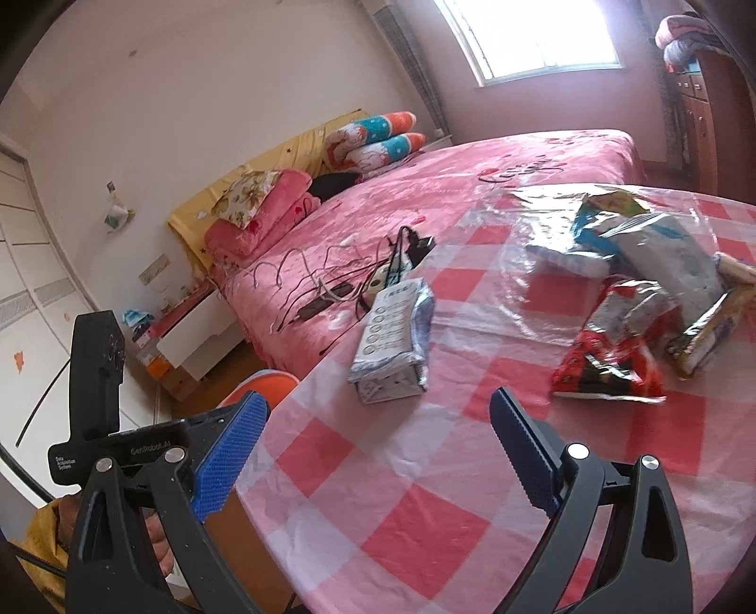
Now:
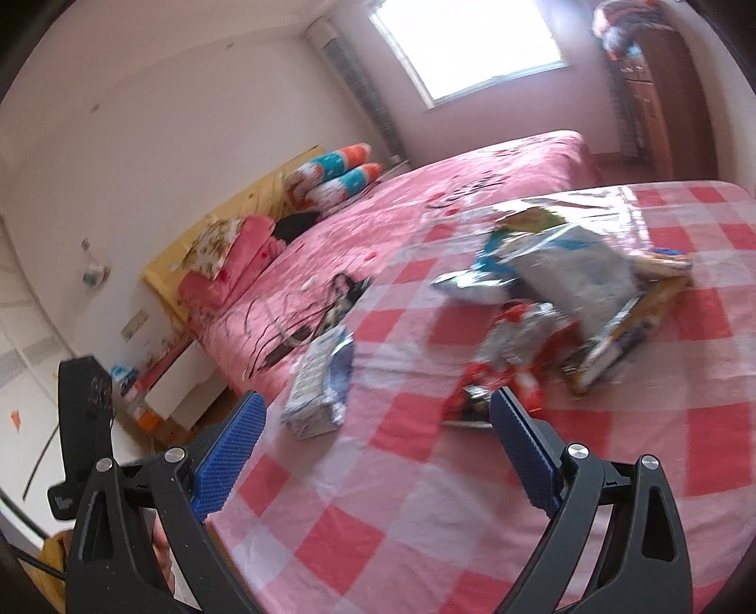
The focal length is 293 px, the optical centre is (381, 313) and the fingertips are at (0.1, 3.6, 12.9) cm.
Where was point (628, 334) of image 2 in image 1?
[721, 326]
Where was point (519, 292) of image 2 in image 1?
[617, 269]
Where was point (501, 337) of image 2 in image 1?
[614, 309]
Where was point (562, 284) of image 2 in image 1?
[664, 267]
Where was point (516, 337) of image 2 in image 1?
[631, 311]
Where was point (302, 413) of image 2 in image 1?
[382, 370]
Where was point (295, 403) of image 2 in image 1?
[367, 359]
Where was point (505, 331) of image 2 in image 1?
[617, 304]
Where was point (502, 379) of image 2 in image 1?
[618, 352]
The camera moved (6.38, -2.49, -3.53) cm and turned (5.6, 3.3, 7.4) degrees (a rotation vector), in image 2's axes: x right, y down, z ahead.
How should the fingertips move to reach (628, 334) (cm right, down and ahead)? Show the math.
Match in image 1: (721, 326)
Lens distortion: too large to triangulate
Depth by eye ≈ 13.6 cm
Right of the camera ≈ 15.9 cm
Down from the camera ≈ 1.4 cm
Offset = (right, down, depth) − fingertips = (15.9, 1.4, 13.6) − (0.1, 3.6, 12.9) = (15.8, -2.2, 0.7) cm
Is that point where the fingertips would close? no
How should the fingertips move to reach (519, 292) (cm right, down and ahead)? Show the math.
Match in image 1: (617, 269)
Lens distortion: too large to triangulate
Depth by eye ≈ 22.7 cm
Right of the camera ≈ 11.7 cm
Down from the camera ≈ -1.7 cm
Offset = (right, down, depth) − fingertips = (11.7, -1.7, 22.7) − (0.1, 3.6, 12.9) = (11.6, -5.3, 9.8) cm
Is that point where the fingertips would close? no
